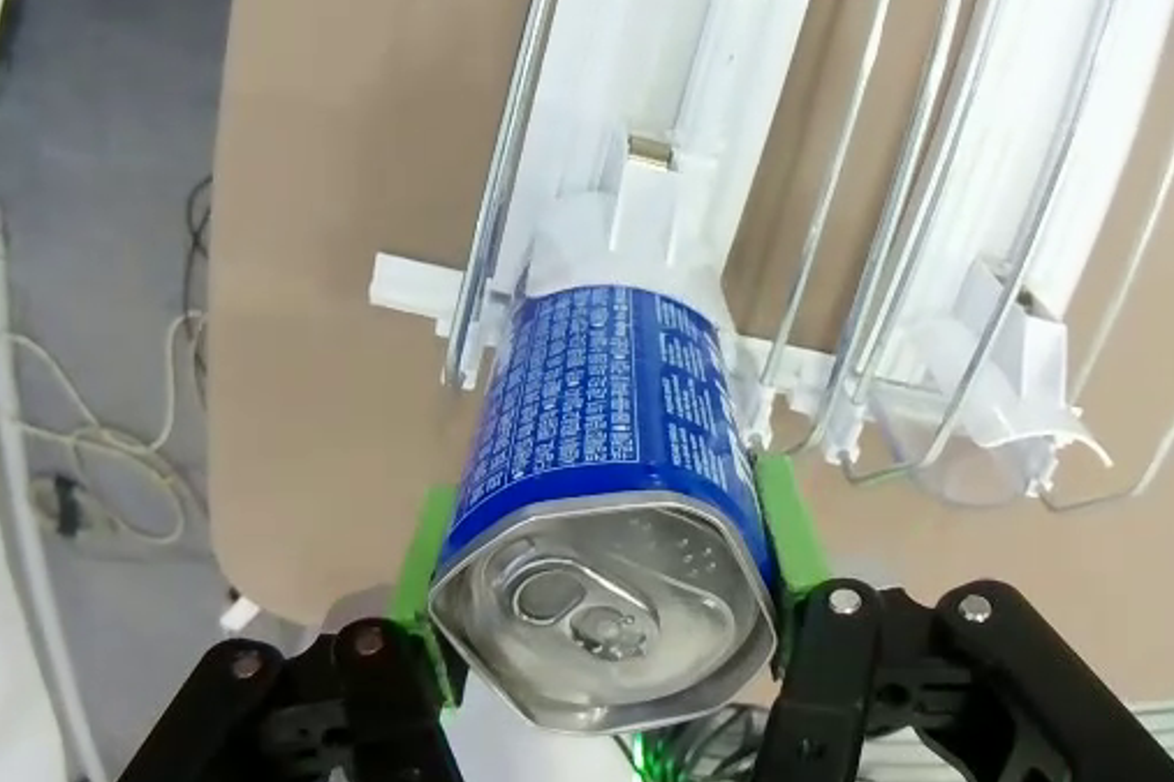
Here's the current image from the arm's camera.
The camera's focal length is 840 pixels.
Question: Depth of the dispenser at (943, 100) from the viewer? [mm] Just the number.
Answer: 224

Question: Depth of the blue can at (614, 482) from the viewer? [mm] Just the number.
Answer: 112

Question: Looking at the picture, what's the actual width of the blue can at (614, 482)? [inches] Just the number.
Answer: 1.8

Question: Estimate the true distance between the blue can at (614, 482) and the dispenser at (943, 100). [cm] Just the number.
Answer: 17.0

